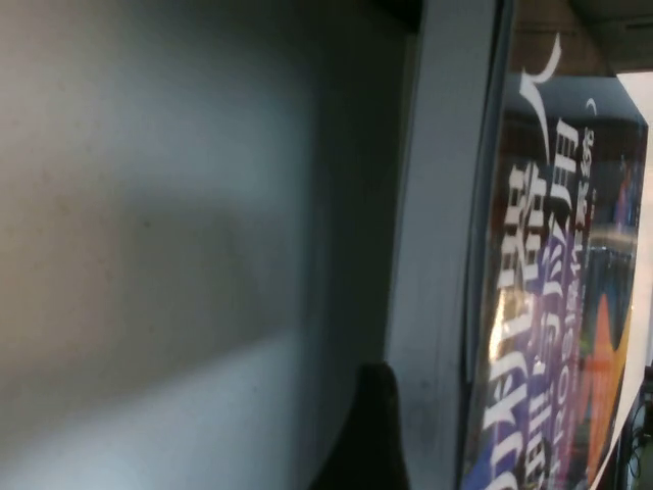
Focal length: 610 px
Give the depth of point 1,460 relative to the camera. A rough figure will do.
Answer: As far as I can tell, point 1,460 is 4 inches from the camera.
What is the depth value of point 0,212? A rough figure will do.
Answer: As far as I can tell, point 0,212 is 4 inches from the camera.
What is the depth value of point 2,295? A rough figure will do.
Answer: The picture puts point 2,295 at a depth of 4 inches.
